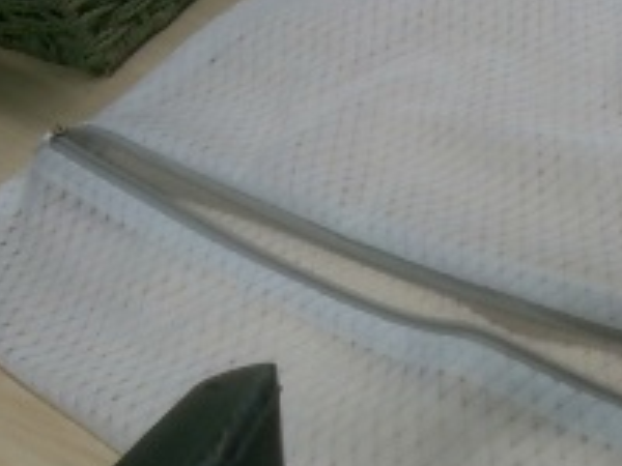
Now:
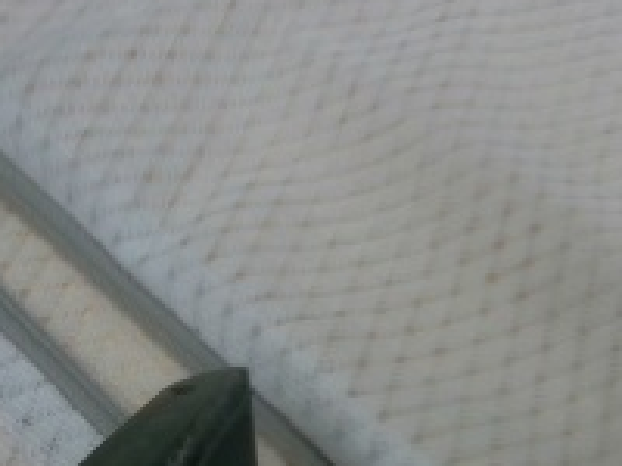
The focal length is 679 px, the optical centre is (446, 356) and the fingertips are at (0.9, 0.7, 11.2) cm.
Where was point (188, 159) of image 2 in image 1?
[361, 177]
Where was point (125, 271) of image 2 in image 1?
[344, 237]
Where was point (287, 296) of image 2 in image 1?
[433, 221]
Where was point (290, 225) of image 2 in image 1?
[423, 193]
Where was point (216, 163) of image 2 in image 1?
[376, 175]
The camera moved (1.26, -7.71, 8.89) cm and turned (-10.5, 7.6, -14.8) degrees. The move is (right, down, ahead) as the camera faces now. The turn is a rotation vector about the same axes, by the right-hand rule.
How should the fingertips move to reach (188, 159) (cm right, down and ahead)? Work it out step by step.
Same point in image 1: (361, 177)
Lens distortion: small
Without the rotation = (361, 177) rotated by (10.5, -7.6, 14.8) degrees = (329, 1)
Shift in y = 1 - 159 = -158 px
Pixels from centre = 1 - 356 = -355 px
Depth = (focal length * move down - pixels from centre * move ahead) / shift = (679 * (-7.71) - (-355) * 8.89) / (-158) = (-5235.09 - (-3155.95)) / (-158) = -2079.14 / (-158) = 13.2 cm
Right of the camera = (x - centre x) * depth / focal length = (188 - 446) * 13.2 / 679 = -5.0 cm
Down from the camera = (y - centre y) * depth / focal length = (159 - 356) * 13.2 / 679 = -3.8 cm
Offset = (right, down, depth) - fingertips = (-5.0, -3.8, 13.2) - (0.9, 0.7, 11.2) = (-5.9, -4.5, 2.0) cm
Between the fingers? no
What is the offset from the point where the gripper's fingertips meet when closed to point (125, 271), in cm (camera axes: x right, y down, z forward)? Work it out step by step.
Same point in image 1: (344, 237)
Lens distortion: small
Without the rotation = (344, 237) rotated by (10.5, -7.6, 14.8) degrees = (296, 62)
Shift in y = 62 - 271 = -209 px
Pixels from centre = 62 - 356 = -294 px
Depth = (focal length * move down - pixels from centre * move ahead) / shift = (679 * (-7.71) - (-294) * 8.89) / (-209) = (-5235.09 - (-2613.66)) / (-209) = -2621.43 / (-209) = 12.5 cm
Right of the camera = (x - centre x) * depth / focal length = (125 - 446) * 12.5 / 679 = -5.9 cm
Down from the camera = (y - centre y) * depth / focal length = (271 - 356) * 12.5 / 679 = -1.6 cm
Offset = (right, down, depth) - fingertips = (-5.9, -1.6, 12.5) - (0.9, 0.7, 11.2) = (-6.8, -2.3, 1.3) cm
Between the fingers? no
